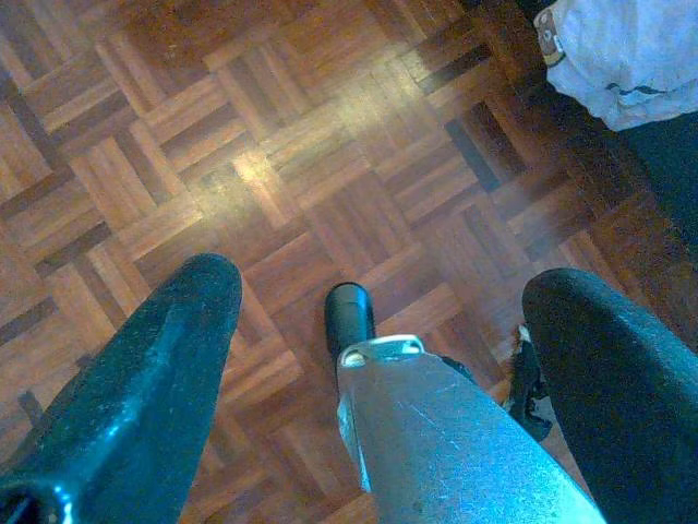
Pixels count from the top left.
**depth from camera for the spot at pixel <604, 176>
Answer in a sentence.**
Along the camera's viewing axis, the spot at pixel <604, 176> is 67.2 cm out.

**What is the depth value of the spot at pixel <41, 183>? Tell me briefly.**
The spot at pixel <41, 183> sits 64.2 cm from the camera.

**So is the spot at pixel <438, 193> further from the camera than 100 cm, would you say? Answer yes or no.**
no

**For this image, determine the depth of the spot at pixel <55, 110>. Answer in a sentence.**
The distance between the lens and the spot at pixel <55, 110> is 64.4 cm.

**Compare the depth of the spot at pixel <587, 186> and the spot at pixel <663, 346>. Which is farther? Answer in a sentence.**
Comparing the spot at pixel <663, 346> and the spot at pixel <587, 186>, the more distant object is the spot at pixel <587, 186>.

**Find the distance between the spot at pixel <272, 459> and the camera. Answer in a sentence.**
The spot at pixel <272, 459> has a depth from the camera of 64.8 cm.

